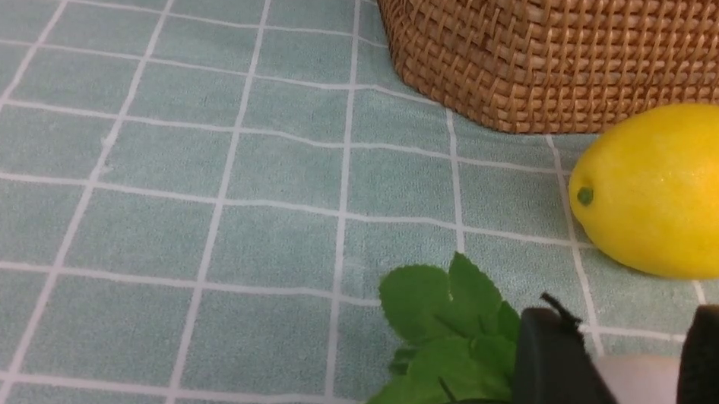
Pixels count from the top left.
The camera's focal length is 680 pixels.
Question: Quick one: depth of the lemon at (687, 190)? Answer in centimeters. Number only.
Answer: 22.9

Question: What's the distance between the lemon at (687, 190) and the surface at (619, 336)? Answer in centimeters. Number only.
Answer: 5.9

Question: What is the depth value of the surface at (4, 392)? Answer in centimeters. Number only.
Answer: 20.4

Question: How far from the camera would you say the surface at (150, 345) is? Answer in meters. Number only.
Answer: 0.222

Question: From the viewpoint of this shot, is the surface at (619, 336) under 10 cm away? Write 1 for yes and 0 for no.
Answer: 0

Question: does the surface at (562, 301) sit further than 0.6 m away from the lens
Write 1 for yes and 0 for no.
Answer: 0

